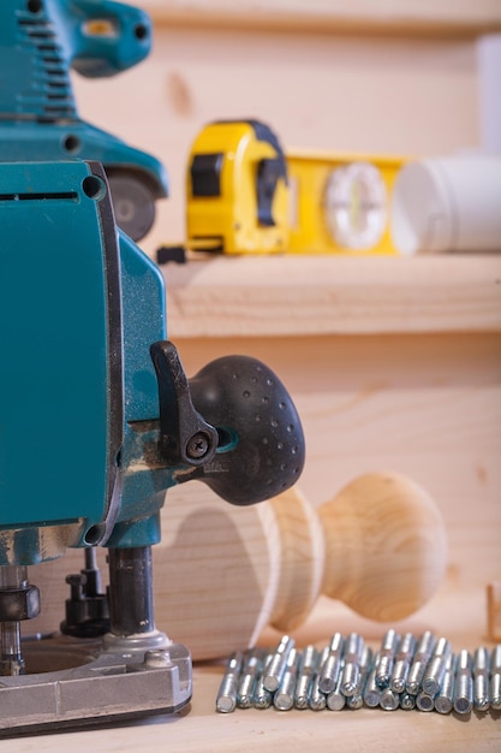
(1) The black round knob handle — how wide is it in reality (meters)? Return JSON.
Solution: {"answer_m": 0.065}
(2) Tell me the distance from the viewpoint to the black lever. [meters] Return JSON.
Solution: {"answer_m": 0.835}
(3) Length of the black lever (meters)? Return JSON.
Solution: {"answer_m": 0.055}
